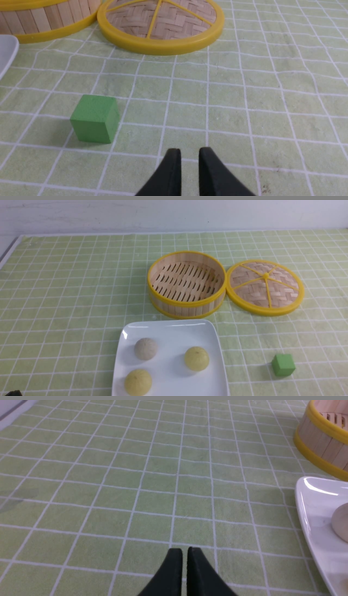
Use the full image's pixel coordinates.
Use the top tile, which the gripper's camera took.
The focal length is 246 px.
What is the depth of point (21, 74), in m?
0.329
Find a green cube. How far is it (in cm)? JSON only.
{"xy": [95, 118], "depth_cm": 23.4}
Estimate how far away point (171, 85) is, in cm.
32.3
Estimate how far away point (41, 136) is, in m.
0.259
